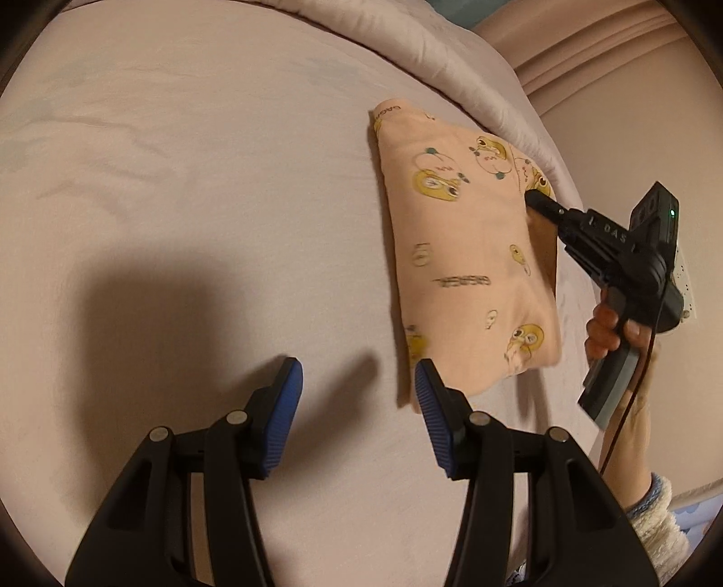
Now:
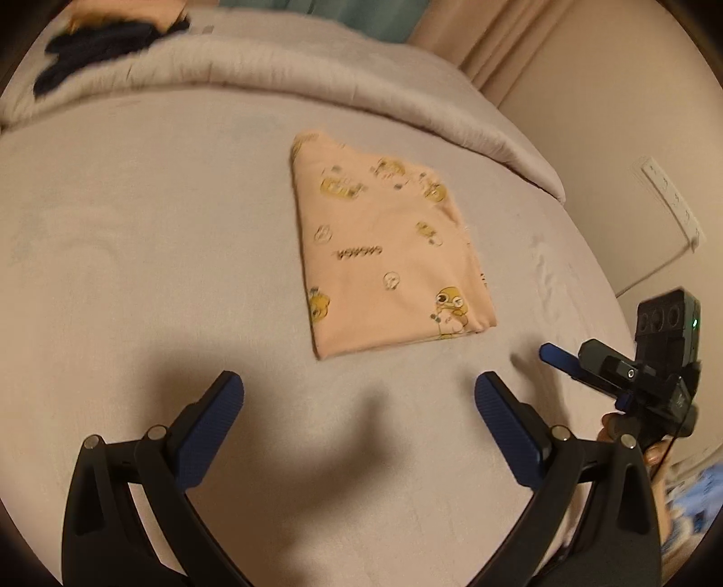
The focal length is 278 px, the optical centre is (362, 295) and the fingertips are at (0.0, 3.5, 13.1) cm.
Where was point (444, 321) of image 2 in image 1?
[511, 358]
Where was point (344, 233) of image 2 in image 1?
[445, 254]
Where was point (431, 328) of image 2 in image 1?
[505, 366]
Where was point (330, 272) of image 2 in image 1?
[431, 306]
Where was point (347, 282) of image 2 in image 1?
[449, 320]
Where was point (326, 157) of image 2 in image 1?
[415, 136]
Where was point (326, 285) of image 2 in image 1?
[425, 324]
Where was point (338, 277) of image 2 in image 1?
[440, 314]
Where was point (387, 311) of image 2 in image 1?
[482, 356]
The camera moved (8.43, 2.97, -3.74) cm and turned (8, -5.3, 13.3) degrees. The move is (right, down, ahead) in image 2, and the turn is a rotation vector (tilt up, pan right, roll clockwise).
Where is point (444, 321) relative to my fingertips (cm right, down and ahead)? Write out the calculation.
Match in image 1: (511, 358)
Lens distortion: too large to triangulate
Depth ≈ 21.4 cm
Right of the camera ≈ 6.5 cm
Down from the camera ≈ 2.1 cm
From the fingertips = (right, down, depth) - fingertips = (6.5, 2.1, 21.4) - (0.0, 3.5, 13.1) = (6.5, -1.4, 8.3) cm
Between the fingers? no
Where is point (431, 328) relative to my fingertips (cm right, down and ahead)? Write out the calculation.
Match in image 1: (505, 366)
Lens distortion: too large to triangulate
Depth ≈ 20.6 cm
Right of the camera = (x - centre x) × depth / focal length = (431 - 362) × 20.6 / 278 = 5.1 cm
Down from the camera = (y - centre y) × depth / focal length = (328 - 295) × 20.6 / 278 = 2.4 cm
From the fingertips = (right, down, depth) - fingertips = (5.1, 2.4, 20.6) - (0.0, 3.5, 13.1) = (5.1, -1.1, 7.5) cm
Between the fingers? no
